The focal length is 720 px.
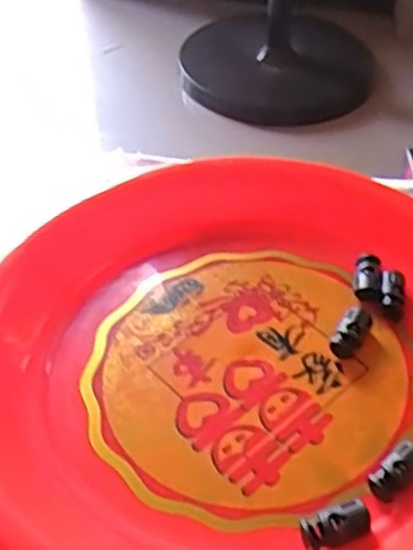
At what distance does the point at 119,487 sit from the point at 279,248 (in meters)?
0.160

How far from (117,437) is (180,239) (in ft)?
0.395

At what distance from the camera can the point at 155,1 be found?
1.700 meters

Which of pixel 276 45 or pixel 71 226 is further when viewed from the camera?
pixel 276 45

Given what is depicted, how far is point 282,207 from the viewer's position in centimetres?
40.9

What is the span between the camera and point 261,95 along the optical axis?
4.775 ft

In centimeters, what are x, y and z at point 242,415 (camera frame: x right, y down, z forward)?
(1.6, 6.3, 32.0)

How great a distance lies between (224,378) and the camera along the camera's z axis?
33.4 cm

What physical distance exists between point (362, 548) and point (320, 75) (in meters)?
1.339

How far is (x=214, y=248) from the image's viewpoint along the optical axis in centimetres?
39.8

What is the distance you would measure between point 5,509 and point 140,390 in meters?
0.080

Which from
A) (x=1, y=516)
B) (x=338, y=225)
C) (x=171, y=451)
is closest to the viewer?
(x=1, y=516)

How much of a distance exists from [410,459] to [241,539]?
77 mm

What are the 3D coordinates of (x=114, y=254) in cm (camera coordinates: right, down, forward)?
(-4.8, -1.1, 38.4)

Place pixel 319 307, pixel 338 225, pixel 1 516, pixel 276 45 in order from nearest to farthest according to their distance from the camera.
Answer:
pixel 1 516 → pixel 319 307 → pixel 338 225 → pixel 276 45

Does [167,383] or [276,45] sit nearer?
[167,383]

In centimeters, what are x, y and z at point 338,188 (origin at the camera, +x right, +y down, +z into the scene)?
(7.5, -4.9, 40.4)

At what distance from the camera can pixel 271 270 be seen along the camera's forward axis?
1.260 feet

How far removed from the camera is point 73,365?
349 millimetres

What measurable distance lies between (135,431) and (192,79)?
116.1 centimetres

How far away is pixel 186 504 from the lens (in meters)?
0.295

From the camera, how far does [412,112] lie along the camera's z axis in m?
1.527
